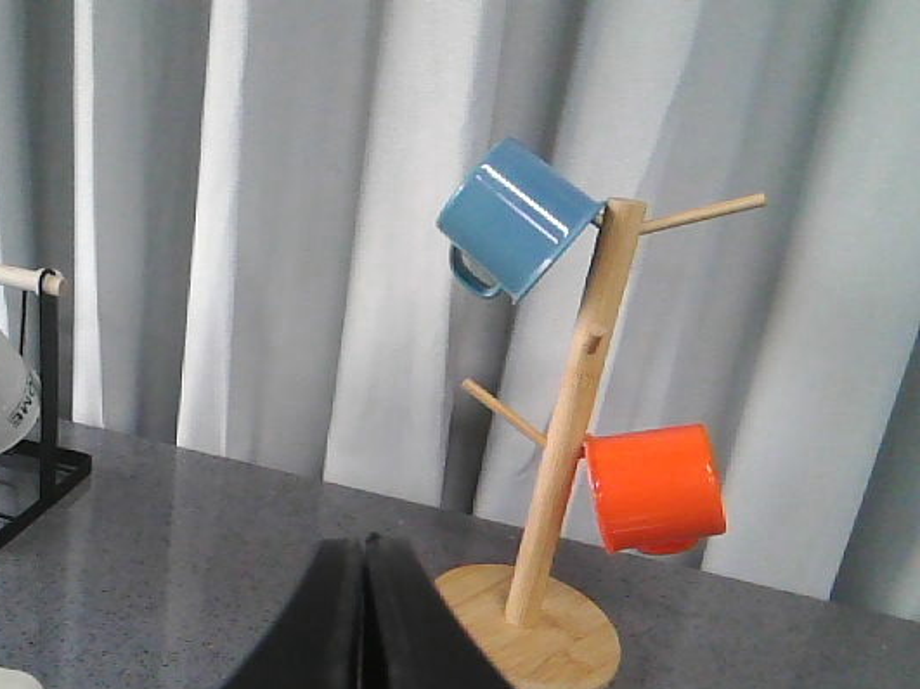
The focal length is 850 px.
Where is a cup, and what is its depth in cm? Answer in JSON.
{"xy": [510, 220], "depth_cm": 47.4}
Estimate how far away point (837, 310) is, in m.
0.587
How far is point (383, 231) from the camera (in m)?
0.669
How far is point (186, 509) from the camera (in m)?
0.659
